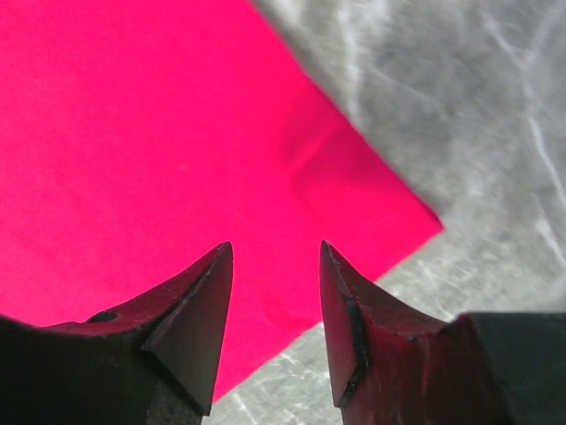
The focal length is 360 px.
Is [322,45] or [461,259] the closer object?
[322,45]

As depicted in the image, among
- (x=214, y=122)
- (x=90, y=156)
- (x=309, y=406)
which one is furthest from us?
(x=309, y=406)

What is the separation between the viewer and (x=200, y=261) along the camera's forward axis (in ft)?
0.408

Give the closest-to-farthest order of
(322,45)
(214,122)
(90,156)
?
1. (322,45)
2. (214,122)
3. (90,156)

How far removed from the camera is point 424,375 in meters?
0.043

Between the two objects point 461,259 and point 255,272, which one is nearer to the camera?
point 461,259

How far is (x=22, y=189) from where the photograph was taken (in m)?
0.223

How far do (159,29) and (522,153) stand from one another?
0.576 ft

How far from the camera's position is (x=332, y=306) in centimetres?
10.4

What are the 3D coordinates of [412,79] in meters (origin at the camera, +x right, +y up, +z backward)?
(0.057, 0.058, -0.156)

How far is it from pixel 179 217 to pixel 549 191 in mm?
189

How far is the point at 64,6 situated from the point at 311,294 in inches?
7.68

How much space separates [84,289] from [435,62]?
252 millimetres

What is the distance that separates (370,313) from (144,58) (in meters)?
0.160

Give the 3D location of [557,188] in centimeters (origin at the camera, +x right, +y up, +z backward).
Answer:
(12.7, 1.1, -16.4)

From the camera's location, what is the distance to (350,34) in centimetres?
15.3

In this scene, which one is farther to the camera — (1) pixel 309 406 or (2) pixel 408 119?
(1) pixel 309 406

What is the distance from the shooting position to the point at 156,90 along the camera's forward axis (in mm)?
180

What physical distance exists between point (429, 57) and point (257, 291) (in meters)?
0.154

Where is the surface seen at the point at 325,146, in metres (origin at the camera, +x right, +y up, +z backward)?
(0.020, 0.032, -0.176)

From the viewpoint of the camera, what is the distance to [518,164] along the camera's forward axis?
163 millimetres

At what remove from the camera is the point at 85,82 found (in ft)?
0.607

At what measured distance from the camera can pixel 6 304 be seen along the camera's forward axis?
272mm
